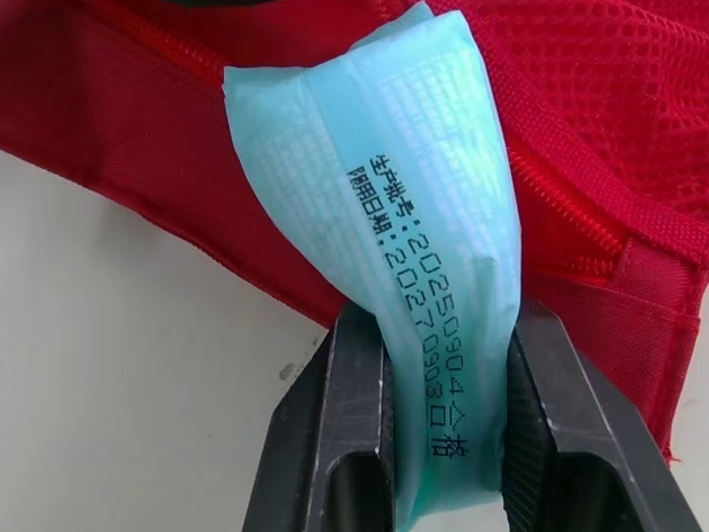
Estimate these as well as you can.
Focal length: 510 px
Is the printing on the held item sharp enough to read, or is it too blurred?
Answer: Sharp enough to read
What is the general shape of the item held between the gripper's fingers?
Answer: Long and narrow, with a flattened end
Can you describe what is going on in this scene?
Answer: A black two-fingered gripper is holding a light blue-green packet with lines of dark printed text and numbers on it. Behind it is a red fabric item with zippers and a mesh section, lying on a pale surface.
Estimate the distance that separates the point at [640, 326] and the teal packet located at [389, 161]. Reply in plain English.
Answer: Looks like 61 mm.
